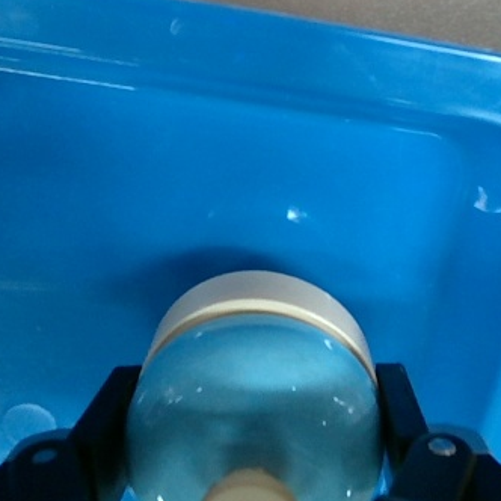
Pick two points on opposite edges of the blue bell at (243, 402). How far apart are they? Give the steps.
Real size ~ 5.6 cm
Opposite edges: (130, 402), (378, 402)
Size in the image = 378 - 130 = 248 px
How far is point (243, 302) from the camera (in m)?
0.14
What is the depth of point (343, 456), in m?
0.12
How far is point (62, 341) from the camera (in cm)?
16.8
